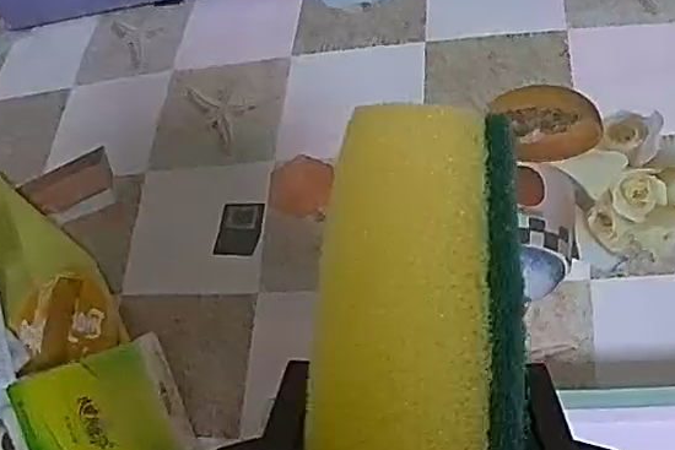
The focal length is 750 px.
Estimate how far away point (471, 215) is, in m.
0.11
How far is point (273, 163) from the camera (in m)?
0.33
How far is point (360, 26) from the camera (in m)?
0.36
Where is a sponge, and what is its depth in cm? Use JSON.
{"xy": [417, 347], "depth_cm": 10.0}
